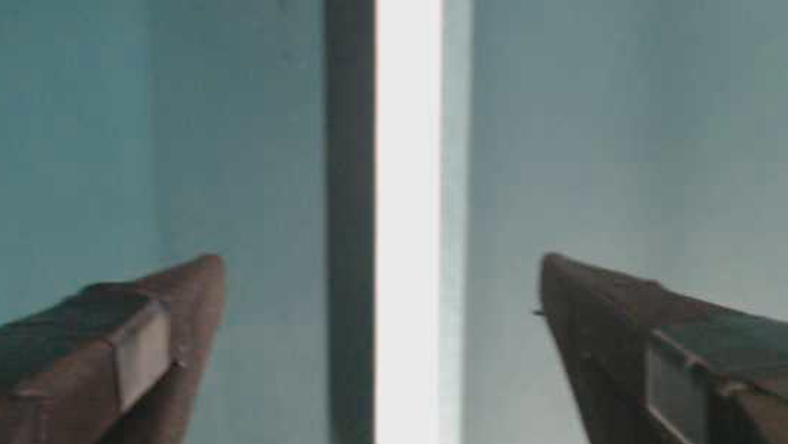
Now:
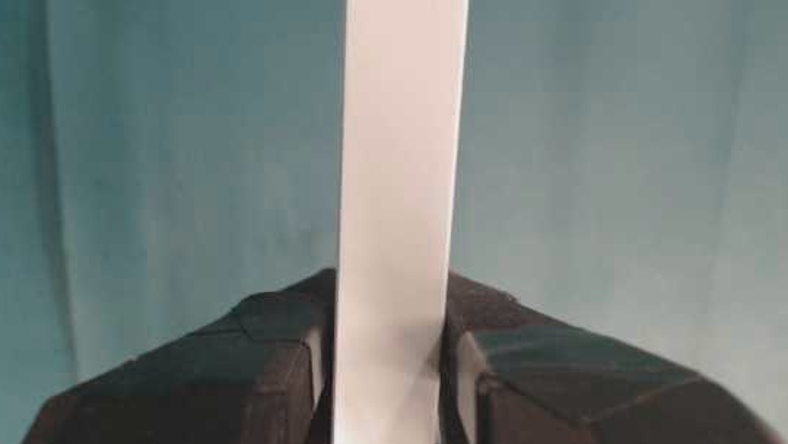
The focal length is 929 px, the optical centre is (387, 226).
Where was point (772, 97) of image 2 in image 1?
out of view
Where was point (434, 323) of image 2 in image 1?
moved
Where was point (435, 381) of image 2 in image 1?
moved
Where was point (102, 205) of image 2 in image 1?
out of view
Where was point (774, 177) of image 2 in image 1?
out of view
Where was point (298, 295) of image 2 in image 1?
on the gripper
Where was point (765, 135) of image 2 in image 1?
out of view
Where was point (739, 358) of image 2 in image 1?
out of view
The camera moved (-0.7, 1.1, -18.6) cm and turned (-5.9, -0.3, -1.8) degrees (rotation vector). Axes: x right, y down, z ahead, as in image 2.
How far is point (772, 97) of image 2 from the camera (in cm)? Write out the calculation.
Same point in image 1: out of view, so can't triangulate
Estimated depth: about 44.9 cm
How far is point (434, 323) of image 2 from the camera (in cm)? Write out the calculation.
Same point in image 1: it moved, so can't triangulate
Estimated depth: about 12.7 cm
